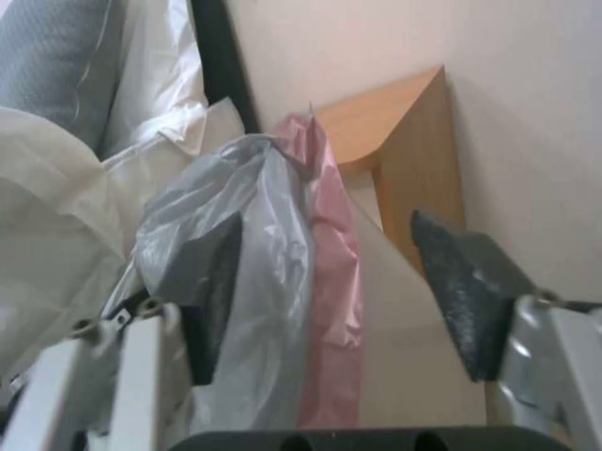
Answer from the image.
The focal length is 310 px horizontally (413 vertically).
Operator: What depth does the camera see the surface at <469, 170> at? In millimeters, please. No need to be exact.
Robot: 593
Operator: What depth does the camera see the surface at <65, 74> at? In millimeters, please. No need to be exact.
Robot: 419
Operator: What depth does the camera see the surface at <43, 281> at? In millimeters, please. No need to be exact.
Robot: 323
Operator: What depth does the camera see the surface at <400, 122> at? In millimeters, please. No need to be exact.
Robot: 383
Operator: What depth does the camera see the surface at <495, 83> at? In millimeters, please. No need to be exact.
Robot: 519
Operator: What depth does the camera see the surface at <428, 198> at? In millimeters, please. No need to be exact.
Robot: 458
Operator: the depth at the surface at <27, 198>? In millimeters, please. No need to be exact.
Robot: 300
